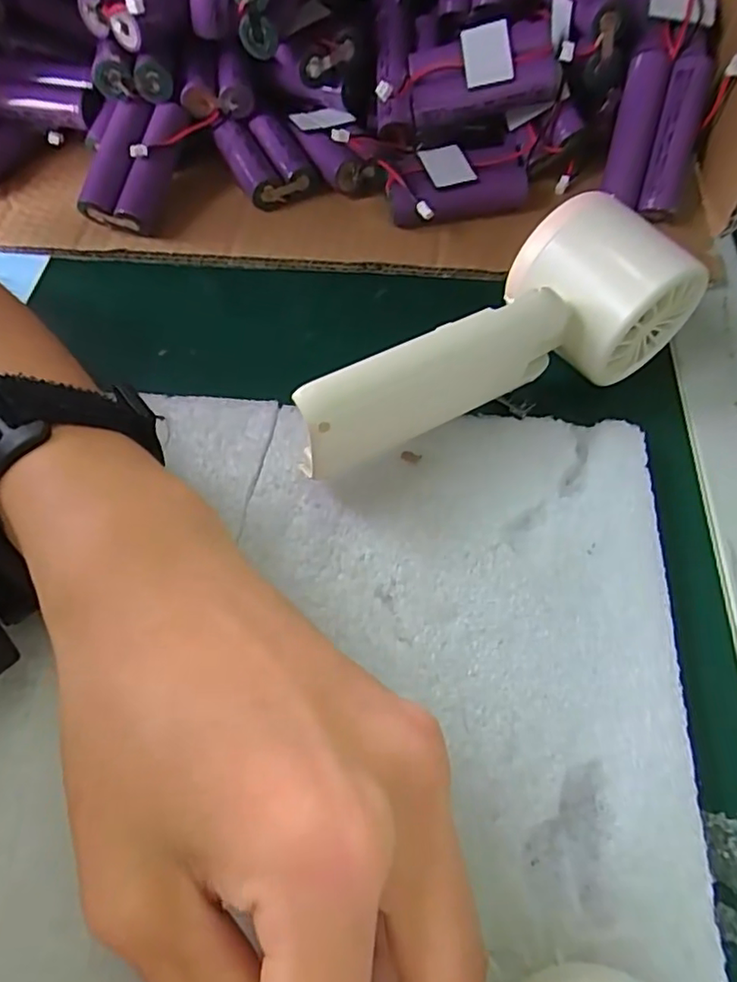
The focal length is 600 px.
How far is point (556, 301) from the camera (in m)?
0.20
